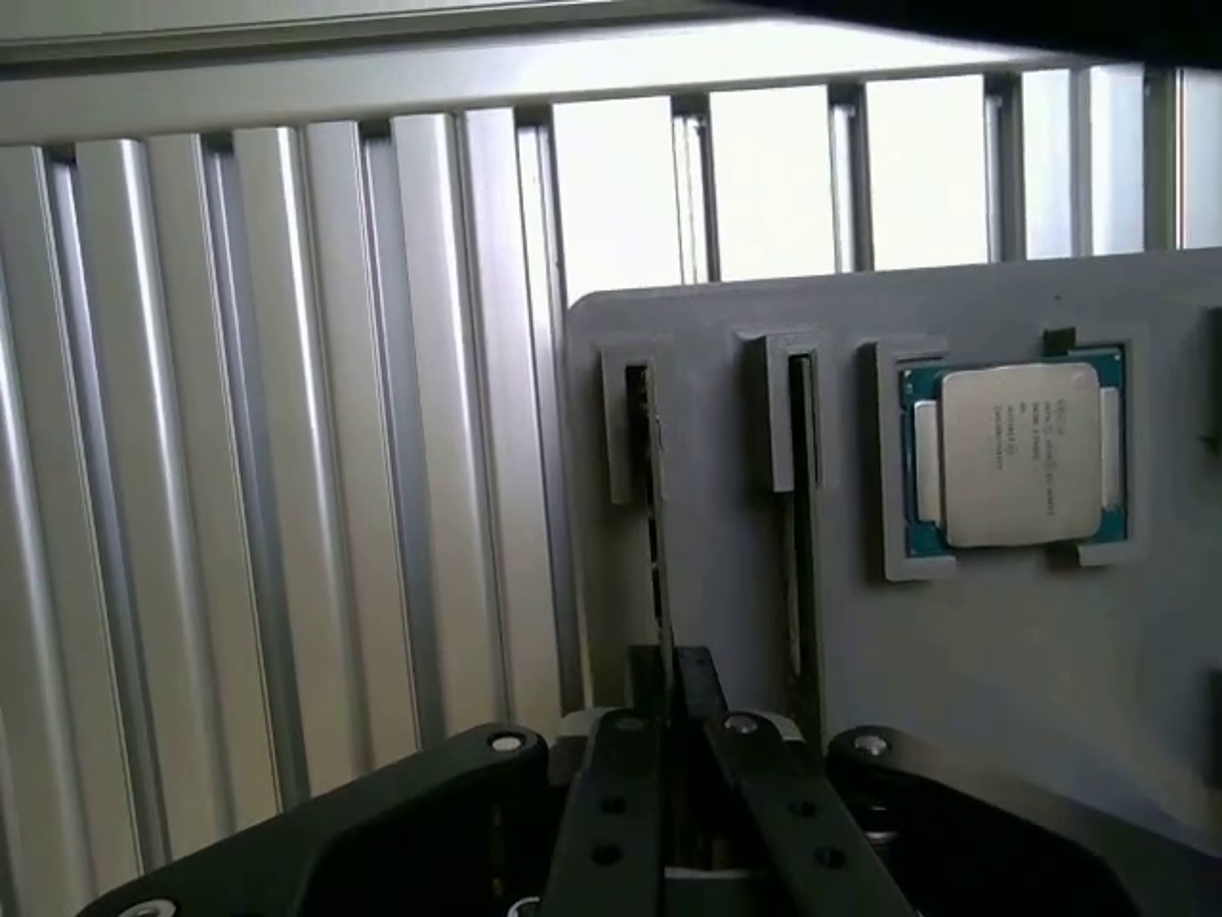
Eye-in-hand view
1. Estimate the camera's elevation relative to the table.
7.6 inches
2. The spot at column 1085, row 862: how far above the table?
4.7 inches
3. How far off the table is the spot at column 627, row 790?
4.1 inches
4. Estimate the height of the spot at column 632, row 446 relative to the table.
0.9 inches
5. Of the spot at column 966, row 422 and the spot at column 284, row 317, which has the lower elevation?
The spot at column 284, row 317
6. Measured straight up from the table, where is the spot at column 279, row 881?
4.8 inches
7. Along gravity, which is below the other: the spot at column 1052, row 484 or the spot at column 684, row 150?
The spot at column 684, row 150
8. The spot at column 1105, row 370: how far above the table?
0.8 inches
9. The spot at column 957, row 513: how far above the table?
0.8 inches
